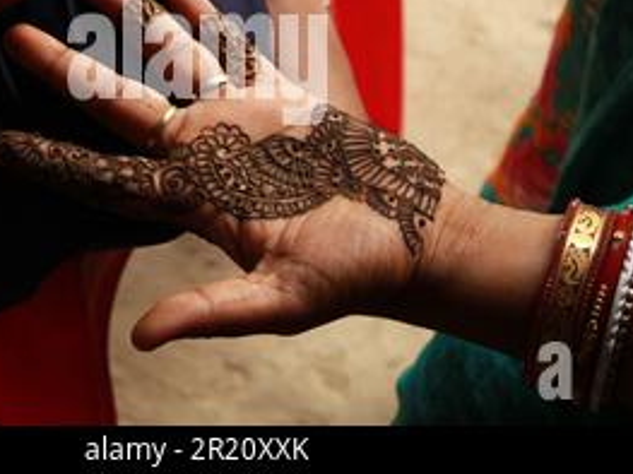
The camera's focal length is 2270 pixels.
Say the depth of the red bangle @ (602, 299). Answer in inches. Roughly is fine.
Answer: The red bangle @ (602, 299) sits 30 in from the camera.
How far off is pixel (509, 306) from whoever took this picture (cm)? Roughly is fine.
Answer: From the viewpoint of this photo, pixel (509, 306) is 78 cm away.
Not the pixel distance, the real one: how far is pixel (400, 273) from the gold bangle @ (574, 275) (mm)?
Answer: Going straight from pixel (400, 273) to the gold bangle @ (574, 275) covers 60 mm.
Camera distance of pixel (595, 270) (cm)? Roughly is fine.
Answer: Relative to the camera, pixel (595, 270) sits at a depth of 76 cm.
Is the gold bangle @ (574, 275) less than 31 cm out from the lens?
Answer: No
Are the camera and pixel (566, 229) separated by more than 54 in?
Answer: No
